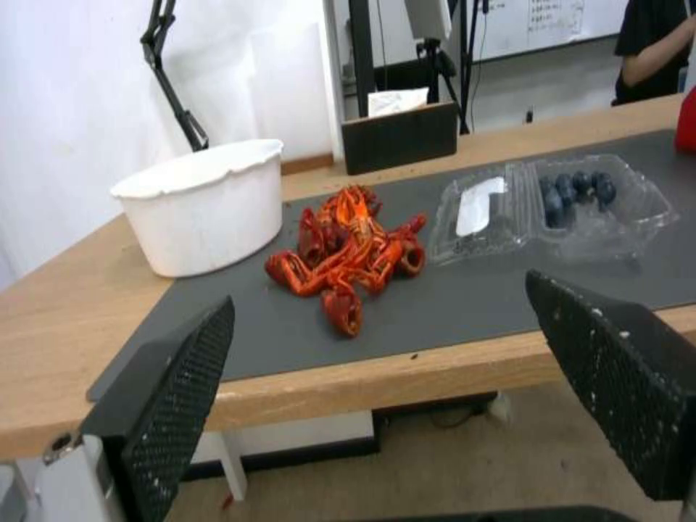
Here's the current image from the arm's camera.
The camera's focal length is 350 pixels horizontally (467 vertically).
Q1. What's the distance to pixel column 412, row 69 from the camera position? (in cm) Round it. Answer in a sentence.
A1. The depth of pixel column 412, row 69 is 257 centimeters.

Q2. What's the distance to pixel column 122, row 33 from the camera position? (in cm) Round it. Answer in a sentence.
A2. The depth of pixel column 122, row 33 is 76 centimeters.

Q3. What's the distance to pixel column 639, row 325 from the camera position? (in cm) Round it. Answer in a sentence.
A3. The depth of pixel column 639, row 325 is 8 centimeters.

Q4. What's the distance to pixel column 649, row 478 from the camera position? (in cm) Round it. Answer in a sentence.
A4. The depth of pixel column 649, row 478 is 7 centimeters.

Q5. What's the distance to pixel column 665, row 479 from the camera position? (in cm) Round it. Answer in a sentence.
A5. The depth of pixel column 665, row 479 is 7 centimeters.

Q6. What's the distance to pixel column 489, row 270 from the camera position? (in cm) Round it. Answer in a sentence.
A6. The depth of pixel column 489, row 270 is 33 centimeters.

